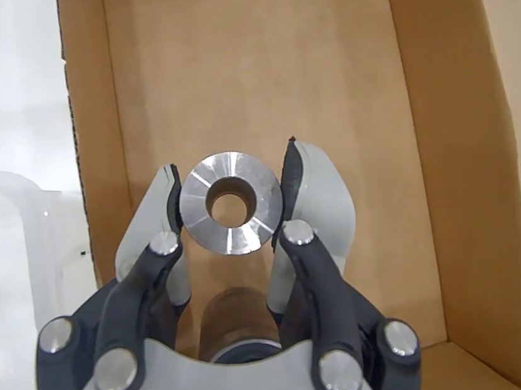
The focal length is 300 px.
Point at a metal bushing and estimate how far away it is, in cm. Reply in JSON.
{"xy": [231, 172], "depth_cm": 11.3}
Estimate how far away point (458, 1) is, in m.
0.158
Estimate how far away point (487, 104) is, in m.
0.153
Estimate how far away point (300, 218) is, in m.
0.100
